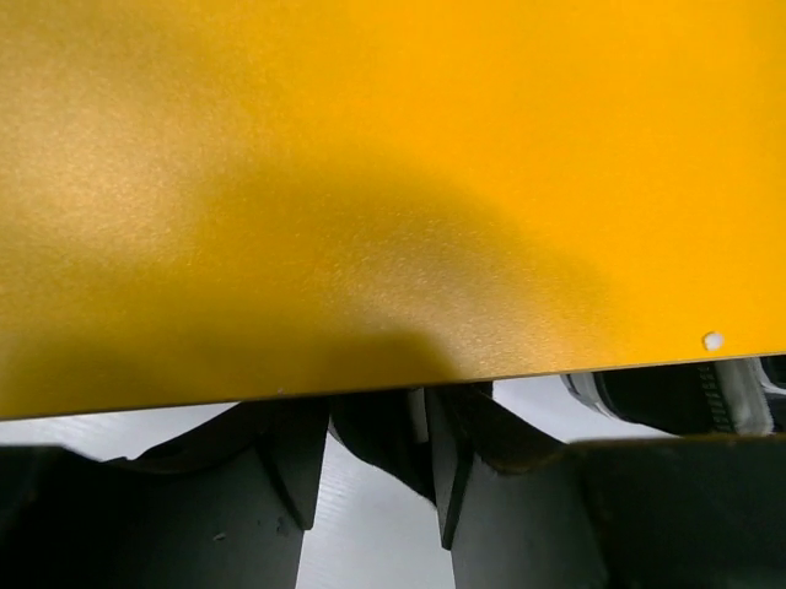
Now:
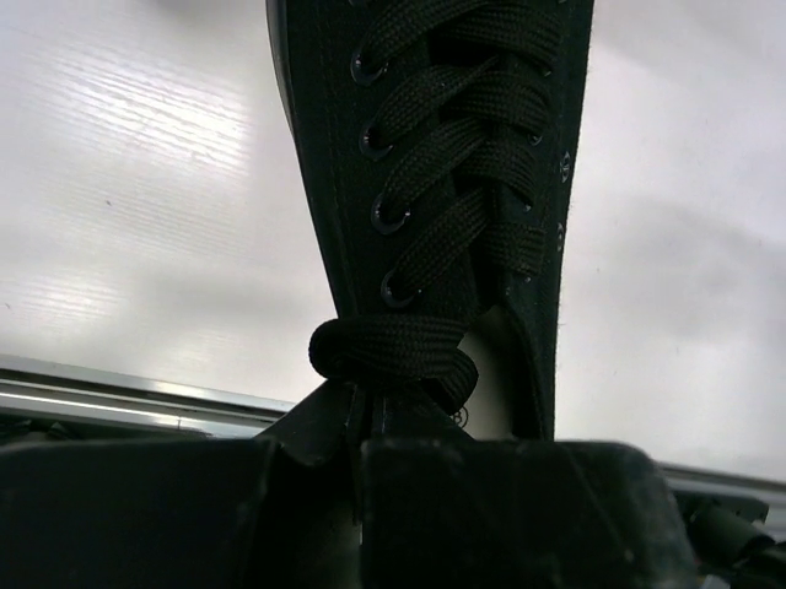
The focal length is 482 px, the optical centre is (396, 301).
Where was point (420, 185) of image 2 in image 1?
moved
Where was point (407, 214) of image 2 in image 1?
moved
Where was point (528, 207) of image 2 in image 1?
moved
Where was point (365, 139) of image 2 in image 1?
moved
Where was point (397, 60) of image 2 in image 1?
moved
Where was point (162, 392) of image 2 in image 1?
out of view
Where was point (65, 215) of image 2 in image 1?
out of view
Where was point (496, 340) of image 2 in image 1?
moved
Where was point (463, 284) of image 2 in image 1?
moved
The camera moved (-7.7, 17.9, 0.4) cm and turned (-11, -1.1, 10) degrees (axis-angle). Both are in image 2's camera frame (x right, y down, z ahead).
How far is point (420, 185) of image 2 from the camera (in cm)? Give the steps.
Match in image 1: it moved, so can't triangulate
Depth ~ 11.0 cm
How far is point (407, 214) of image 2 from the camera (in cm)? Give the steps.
Match in image 1: it moved, so can't triangulate
Depth ~ 11.2 cm
